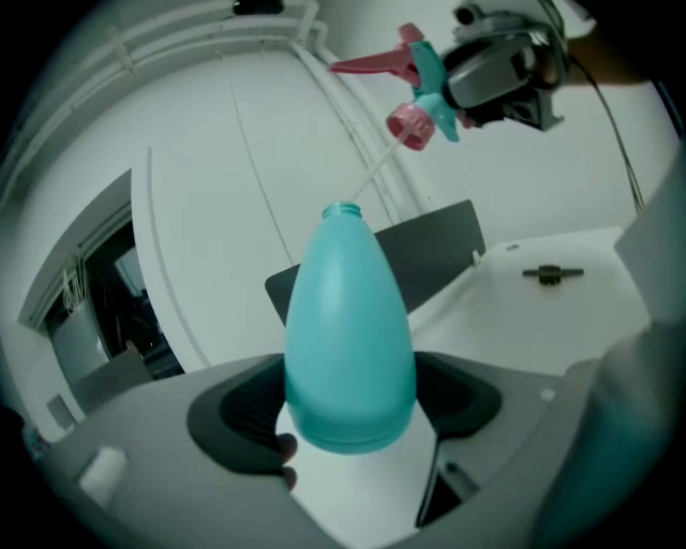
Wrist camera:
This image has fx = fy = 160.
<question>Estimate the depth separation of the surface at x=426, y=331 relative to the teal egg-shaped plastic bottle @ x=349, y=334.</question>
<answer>Roughly 27.6cm farther from the camera.</answer>
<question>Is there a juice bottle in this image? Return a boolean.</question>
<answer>false</answer>
